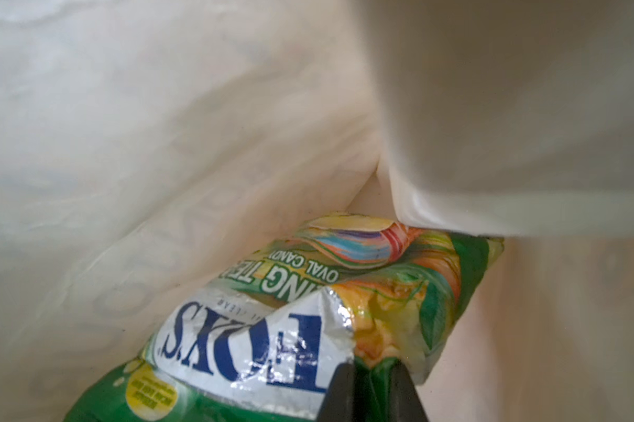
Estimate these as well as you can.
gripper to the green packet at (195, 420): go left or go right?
left
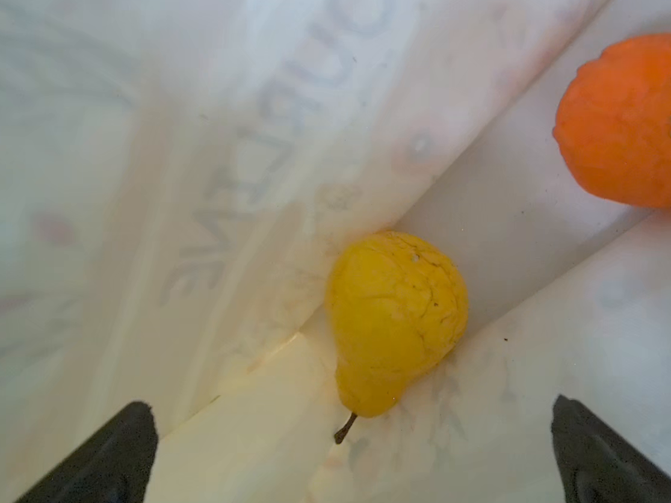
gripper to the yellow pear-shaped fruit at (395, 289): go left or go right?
right
